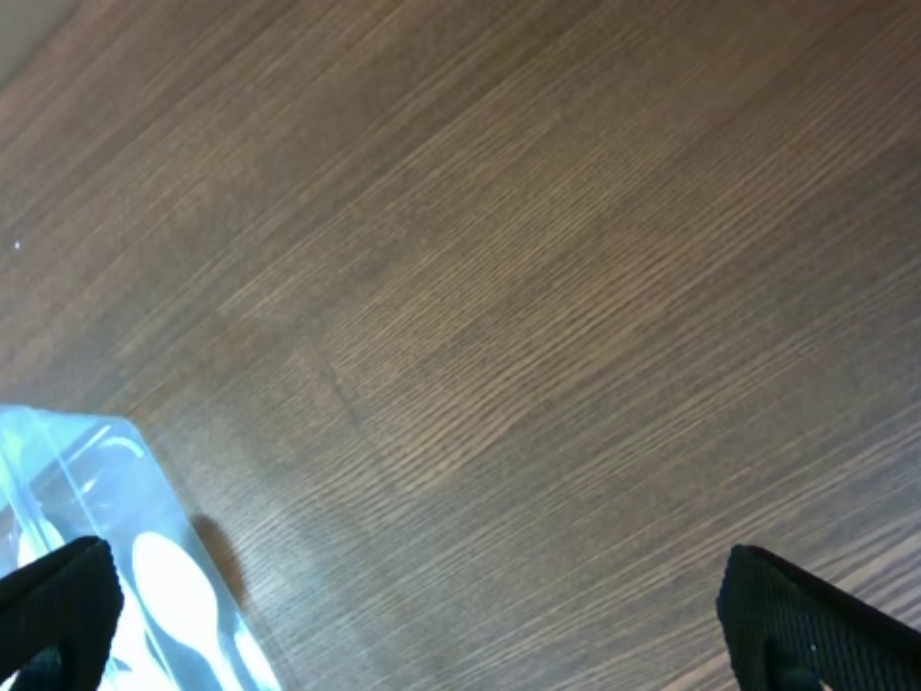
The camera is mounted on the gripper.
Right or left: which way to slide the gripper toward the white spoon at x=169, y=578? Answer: Left
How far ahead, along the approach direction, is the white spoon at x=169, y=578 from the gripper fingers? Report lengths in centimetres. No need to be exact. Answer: 16 centimetres
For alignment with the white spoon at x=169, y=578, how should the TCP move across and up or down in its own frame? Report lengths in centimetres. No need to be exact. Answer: Left by 13 centimetres, down by 16 centimetres
